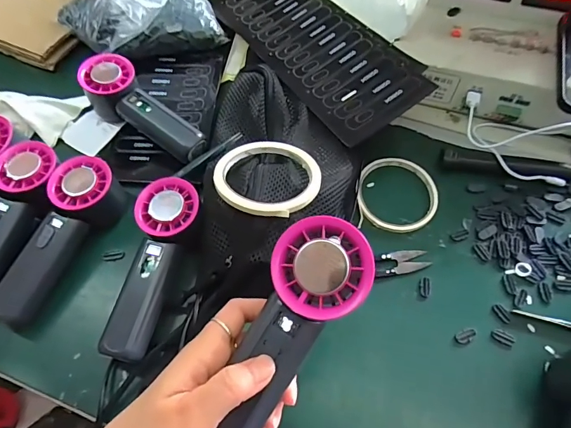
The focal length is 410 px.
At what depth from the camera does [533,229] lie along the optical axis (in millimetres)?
412

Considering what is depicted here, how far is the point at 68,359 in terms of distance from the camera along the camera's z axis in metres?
0.35

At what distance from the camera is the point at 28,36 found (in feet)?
1.69

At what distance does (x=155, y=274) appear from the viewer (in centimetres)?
35.5

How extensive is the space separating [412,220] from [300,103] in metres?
0.17

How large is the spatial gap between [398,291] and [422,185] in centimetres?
12.5

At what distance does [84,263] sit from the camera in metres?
0.40

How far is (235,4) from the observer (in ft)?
1.73

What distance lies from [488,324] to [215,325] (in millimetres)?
255

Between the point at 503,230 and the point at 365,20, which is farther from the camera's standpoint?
the point at 365,20

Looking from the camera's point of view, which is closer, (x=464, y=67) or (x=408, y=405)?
(x=408, y=405)

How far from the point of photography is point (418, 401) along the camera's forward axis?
34.6 cm

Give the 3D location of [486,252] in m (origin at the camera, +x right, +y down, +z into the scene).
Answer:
(0.196, 0.037, 0.402)

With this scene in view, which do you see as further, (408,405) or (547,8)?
(547,8)

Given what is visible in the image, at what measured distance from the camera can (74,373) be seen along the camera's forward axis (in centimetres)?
35.0

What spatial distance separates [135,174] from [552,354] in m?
0.46

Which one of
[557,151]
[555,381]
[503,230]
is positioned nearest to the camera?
[555,381]

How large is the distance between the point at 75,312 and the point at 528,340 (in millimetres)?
409

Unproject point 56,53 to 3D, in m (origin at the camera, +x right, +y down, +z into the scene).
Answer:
(-0.292, -0.206, 0.517)

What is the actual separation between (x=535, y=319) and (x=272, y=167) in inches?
10.72

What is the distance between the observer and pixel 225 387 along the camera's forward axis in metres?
0.21

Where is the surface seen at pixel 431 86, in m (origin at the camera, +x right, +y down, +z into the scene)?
(0.151, -0.133, 0.424)

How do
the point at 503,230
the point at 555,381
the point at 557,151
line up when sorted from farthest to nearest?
the point at 557,151 → the point at 503,230 → the point at 555,381
